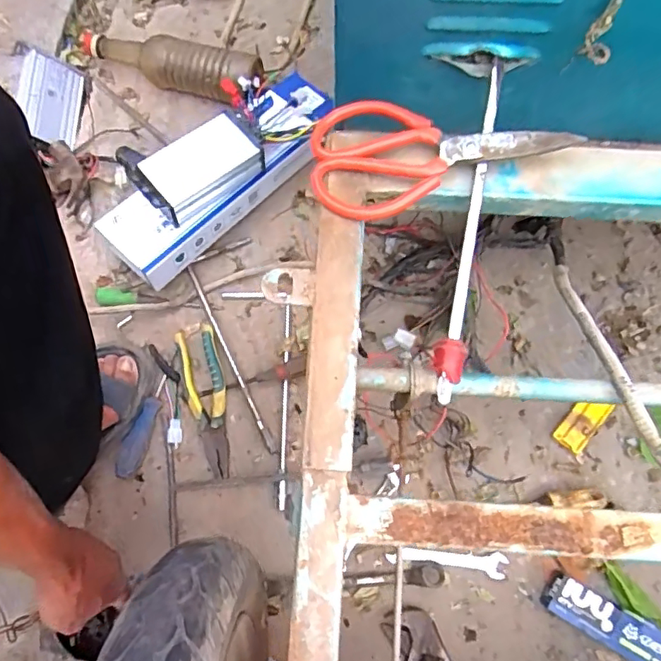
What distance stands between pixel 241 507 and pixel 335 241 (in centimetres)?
41.2

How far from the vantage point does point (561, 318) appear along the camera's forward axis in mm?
775

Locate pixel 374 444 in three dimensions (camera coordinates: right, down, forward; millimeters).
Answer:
(56, 145, 717)

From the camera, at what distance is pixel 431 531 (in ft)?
1.18

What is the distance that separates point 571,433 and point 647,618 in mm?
209

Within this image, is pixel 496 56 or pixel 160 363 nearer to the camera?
pixel 496 56

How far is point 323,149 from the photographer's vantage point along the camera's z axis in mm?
437

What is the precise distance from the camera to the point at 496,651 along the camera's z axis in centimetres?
64.5

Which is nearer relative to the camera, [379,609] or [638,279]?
[379,609]

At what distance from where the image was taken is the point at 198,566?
15.95 inches

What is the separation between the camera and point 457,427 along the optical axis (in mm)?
717

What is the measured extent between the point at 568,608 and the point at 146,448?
1.731 feet

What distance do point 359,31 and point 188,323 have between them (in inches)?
17.98

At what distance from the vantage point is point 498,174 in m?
0.44

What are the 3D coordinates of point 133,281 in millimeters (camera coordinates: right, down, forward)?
(-284, -71, 799)

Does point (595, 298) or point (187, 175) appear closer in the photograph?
point (187, 175)

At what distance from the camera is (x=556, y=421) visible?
72.8cm

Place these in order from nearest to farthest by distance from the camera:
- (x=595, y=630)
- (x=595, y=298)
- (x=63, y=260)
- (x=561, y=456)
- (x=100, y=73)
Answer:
(x=63, y=260), (x=595, y=630), (x=561, y=456), (x=595, y=298), (x=100, y=73)

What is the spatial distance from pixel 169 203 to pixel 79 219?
18.9cm

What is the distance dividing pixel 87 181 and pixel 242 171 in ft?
0.80

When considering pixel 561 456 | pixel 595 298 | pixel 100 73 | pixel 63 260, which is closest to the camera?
pixel 63 260

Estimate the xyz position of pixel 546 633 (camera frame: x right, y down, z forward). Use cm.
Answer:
(24.6, 34.5, 65.4)

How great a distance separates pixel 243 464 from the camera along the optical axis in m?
0.71
